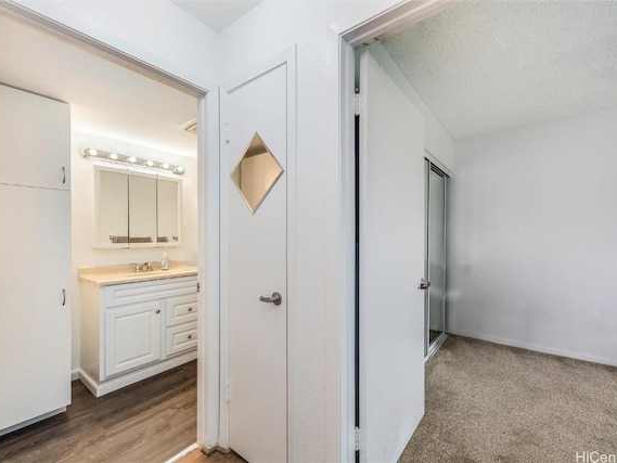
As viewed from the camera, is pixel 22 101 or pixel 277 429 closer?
pixel 277 429

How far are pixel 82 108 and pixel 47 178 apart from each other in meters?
0.65

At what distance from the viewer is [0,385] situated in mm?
1828

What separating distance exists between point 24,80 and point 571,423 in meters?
4.14

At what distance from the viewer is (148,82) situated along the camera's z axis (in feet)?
6.40

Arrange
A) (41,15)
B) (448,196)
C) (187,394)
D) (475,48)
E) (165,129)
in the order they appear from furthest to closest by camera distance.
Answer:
(448,196)
(165,129)
(187,394)
(475,48)
(41,15)

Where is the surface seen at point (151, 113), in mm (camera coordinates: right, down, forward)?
(-1282, -967, 2389)

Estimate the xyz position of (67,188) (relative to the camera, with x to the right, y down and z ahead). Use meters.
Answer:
(-1.71, -0.31, 2.10)

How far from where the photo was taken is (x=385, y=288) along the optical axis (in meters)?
1.37

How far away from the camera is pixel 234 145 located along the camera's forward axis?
5.24ft

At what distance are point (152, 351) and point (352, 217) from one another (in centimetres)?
237

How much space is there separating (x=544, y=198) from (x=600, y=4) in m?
2.00

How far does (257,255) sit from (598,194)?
11.0 feet

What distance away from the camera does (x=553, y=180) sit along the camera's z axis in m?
2.92

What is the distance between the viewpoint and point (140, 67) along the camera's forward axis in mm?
1397

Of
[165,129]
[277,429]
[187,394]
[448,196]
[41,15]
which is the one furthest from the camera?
[448,196]

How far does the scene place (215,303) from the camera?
1.66m

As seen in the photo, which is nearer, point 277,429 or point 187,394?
point 277,429

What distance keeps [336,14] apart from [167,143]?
99.4 inches

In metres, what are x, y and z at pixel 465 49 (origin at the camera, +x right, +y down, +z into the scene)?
(1.01, -1.17, 1.80)

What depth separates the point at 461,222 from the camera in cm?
348

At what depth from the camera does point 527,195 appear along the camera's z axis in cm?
307

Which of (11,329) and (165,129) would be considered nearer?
(11,329)
